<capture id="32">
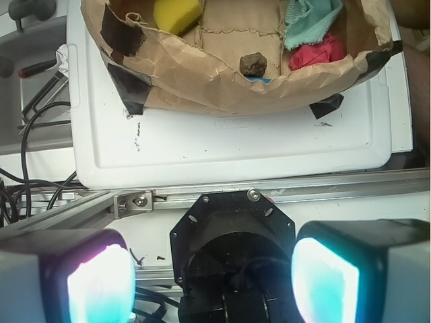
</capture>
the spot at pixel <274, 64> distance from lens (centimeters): 28.0
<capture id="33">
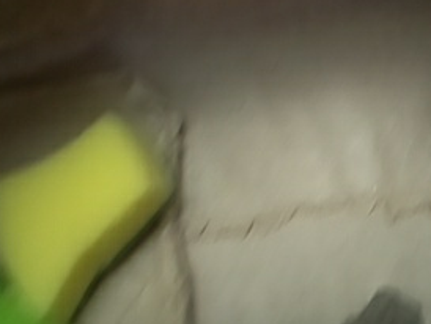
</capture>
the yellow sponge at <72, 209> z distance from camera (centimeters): 15.8
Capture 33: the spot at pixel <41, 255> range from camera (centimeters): 15.8
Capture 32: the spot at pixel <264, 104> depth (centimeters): 17.7
